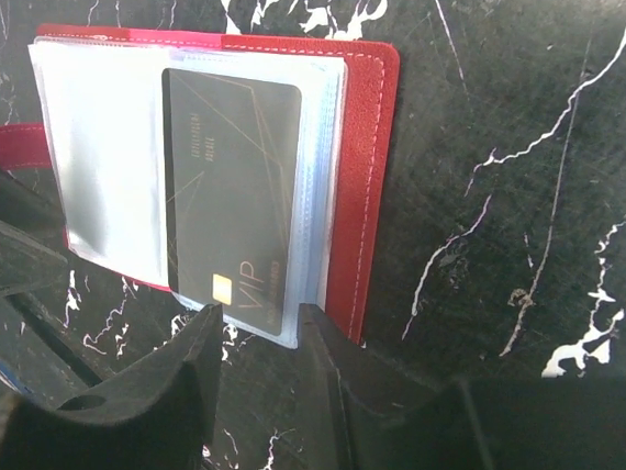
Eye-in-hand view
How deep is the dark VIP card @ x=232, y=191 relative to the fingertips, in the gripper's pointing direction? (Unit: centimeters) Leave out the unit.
4

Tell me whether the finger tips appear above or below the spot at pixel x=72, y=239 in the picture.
below

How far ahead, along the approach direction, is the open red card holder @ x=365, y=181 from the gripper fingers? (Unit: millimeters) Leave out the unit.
24

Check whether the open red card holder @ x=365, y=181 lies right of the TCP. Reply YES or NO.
YES

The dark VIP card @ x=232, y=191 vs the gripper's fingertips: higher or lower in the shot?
higher

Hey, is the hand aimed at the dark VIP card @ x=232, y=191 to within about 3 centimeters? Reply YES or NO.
YES

